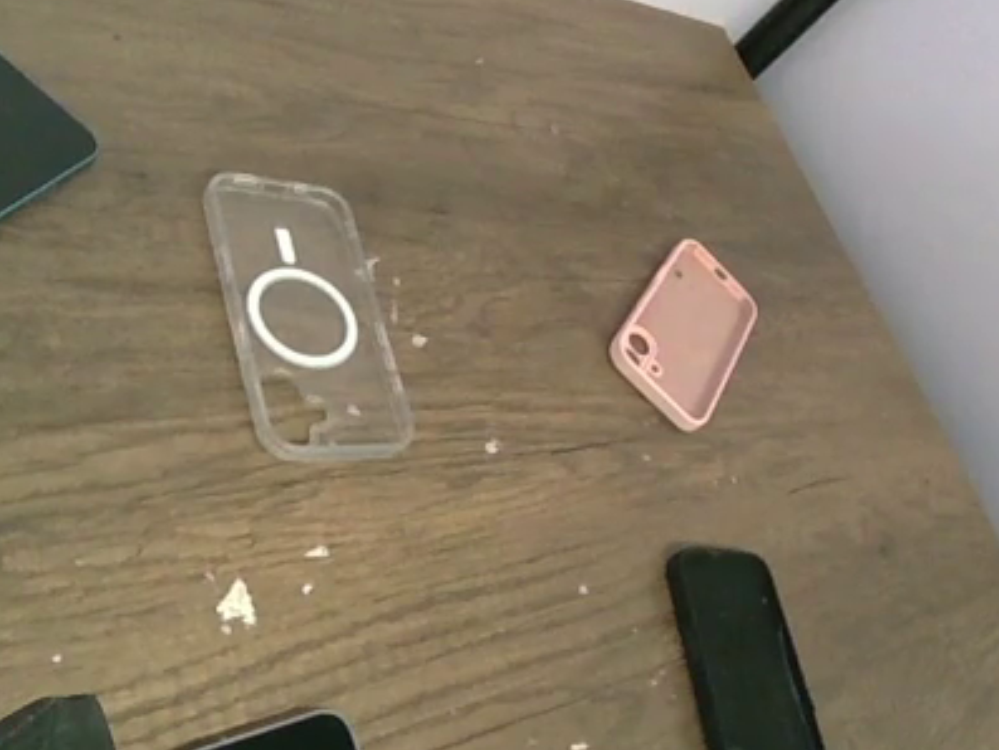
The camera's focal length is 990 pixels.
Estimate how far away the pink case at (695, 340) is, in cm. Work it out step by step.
Physical span ≈ 8.0 cm
Edges: (638, 303), (735, 366)
Span in pixels = √((735 - 638)² + (366 - 303)²) = 116 px
Distance from the camera = focal length × physical span / span in pixels = 990 × 8.0 / 116 = 68.3 cm
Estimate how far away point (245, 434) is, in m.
0.424
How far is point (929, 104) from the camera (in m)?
0.856
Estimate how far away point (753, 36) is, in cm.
96.1
